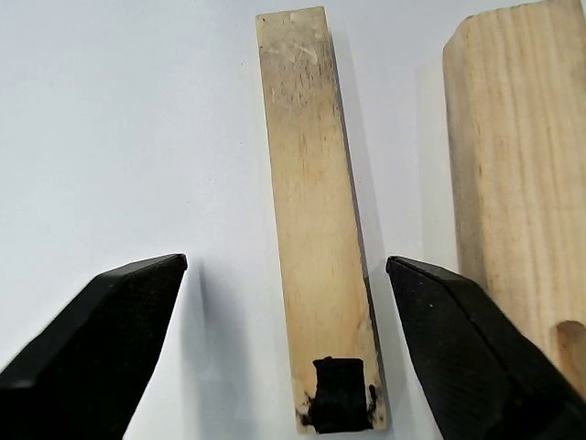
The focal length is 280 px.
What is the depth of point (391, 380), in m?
0.098
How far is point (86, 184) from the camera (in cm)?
12.4
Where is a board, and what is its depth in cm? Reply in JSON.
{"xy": [339, 393], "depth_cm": 8.5}
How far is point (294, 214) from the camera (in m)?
0.098
